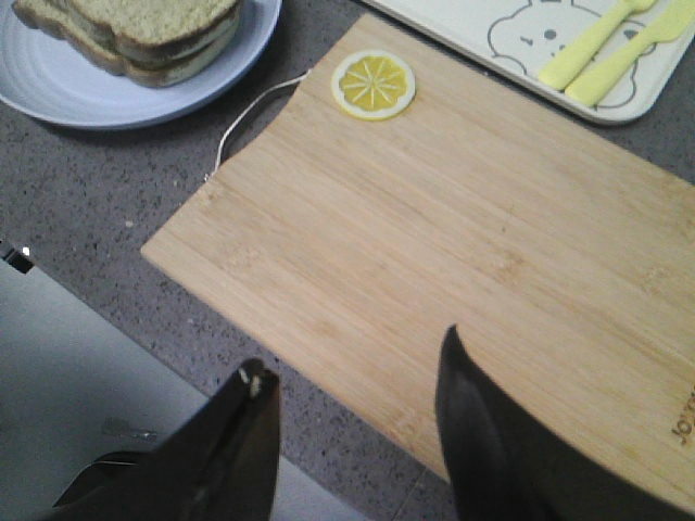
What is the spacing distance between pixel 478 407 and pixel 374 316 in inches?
8.70

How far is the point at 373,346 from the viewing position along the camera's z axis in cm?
30.2

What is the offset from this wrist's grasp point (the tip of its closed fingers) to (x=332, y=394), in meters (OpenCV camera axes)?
(-0.009, 0.049, 0.178)

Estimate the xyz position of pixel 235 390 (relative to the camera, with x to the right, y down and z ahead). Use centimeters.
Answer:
(-1.9, 2.5, 9.6)

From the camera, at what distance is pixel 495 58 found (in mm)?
398

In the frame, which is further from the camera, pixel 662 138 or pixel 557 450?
pixel 662 138

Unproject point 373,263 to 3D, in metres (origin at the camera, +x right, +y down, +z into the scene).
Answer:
(0.017, 0.009, 0.321)

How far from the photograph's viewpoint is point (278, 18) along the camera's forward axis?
1.236 ft

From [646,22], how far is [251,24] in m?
0.30

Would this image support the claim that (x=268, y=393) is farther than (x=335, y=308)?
No

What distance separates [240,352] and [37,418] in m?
1.07

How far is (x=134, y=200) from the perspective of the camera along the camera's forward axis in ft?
1.17

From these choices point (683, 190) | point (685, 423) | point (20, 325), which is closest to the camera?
point (685, 423)

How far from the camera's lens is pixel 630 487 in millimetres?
66

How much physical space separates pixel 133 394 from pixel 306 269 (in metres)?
1.01

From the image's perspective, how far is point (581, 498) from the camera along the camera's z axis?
0.207 ft

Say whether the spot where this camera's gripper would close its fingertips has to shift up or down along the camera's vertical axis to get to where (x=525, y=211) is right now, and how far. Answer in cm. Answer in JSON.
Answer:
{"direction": "up", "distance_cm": 5.5}

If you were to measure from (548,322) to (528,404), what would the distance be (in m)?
0.05

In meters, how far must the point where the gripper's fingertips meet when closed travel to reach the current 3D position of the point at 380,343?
0.19

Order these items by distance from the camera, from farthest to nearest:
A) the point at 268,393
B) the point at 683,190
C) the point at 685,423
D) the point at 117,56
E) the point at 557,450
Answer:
the point at 117,56, the point at 683,190, the point at 685,423, the point at 268,393, the point at 557,450

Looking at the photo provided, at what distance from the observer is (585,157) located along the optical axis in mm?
349

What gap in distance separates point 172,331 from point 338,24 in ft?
0.85

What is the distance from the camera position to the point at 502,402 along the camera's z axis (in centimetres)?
8.9

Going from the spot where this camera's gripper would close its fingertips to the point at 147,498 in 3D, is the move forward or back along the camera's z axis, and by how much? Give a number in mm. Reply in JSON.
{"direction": "back", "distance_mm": 51}

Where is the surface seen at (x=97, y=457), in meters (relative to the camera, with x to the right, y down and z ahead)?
(-0.515, 0.438, 1.127)

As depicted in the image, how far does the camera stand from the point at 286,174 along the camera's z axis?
0.34 meters

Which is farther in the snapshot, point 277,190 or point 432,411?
point 277,190
